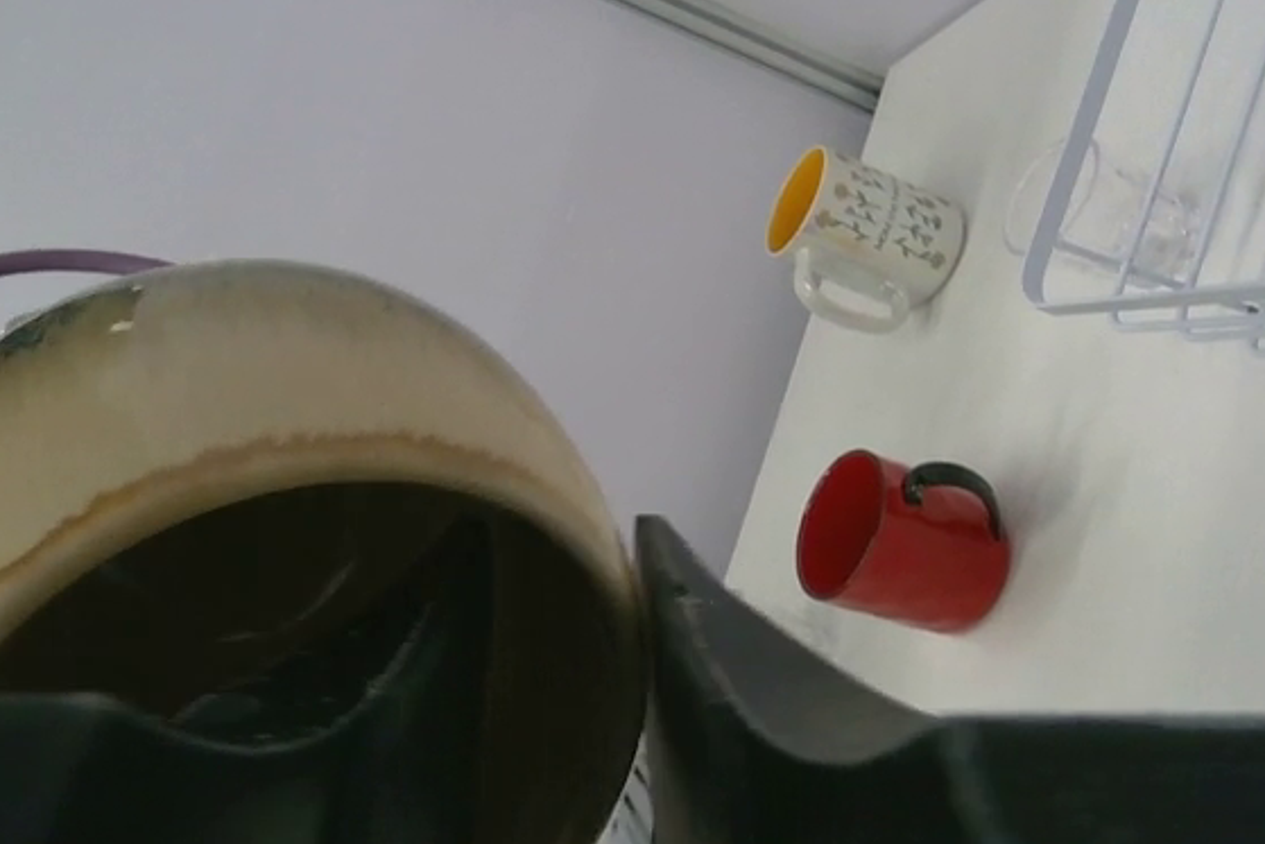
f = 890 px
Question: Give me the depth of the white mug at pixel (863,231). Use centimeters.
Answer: 62.4 centimeters

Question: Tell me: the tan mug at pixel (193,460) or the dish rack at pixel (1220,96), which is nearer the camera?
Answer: the tan mug

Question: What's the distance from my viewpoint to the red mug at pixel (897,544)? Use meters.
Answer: 0.461 meters

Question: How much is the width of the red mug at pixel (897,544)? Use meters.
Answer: 0.115 meters

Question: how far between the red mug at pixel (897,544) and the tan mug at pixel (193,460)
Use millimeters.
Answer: 429 millimeters

